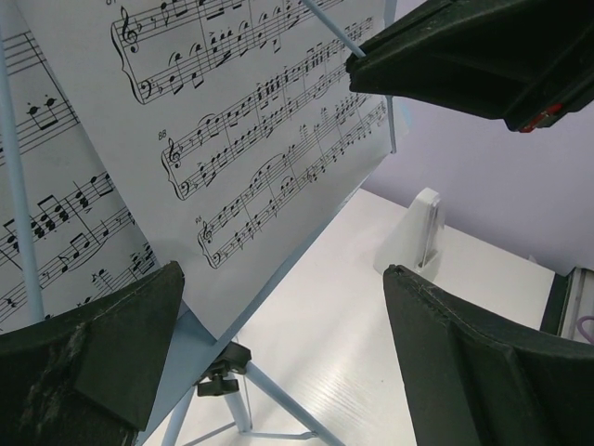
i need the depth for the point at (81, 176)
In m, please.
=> 0.111 metres.
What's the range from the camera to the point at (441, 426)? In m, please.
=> 0.092 metres.
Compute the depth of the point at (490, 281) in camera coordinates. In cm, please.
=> 71.7 centimetres.
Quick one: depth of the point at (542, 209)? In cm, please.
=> 70.3 centimetres.
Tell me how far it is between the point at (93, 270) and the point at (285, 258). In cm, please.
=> 10.2 centimetres.
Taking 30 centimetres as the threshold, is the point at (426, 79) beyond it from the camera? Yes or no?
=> No.
